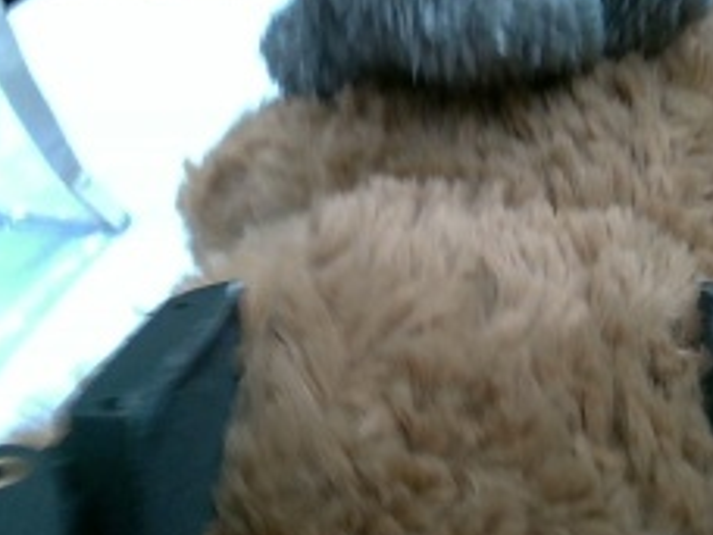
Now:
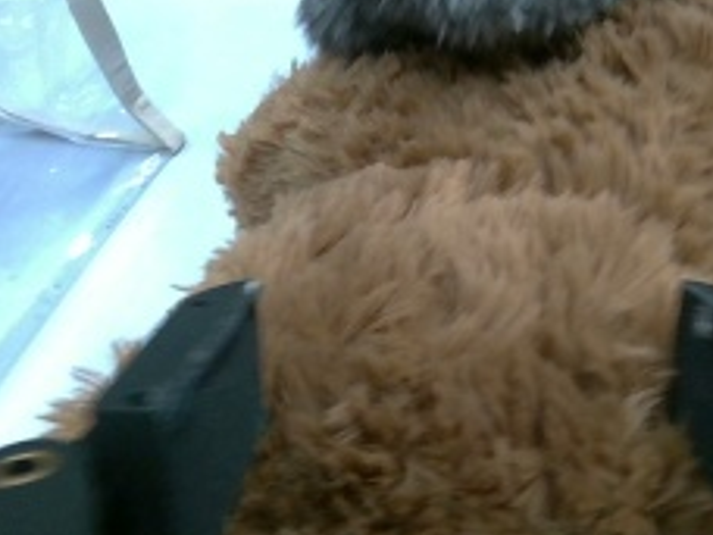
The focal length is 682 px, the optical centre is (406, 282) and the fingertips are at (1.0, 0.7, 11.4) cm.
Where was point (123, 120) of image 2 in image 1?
[63, 199]
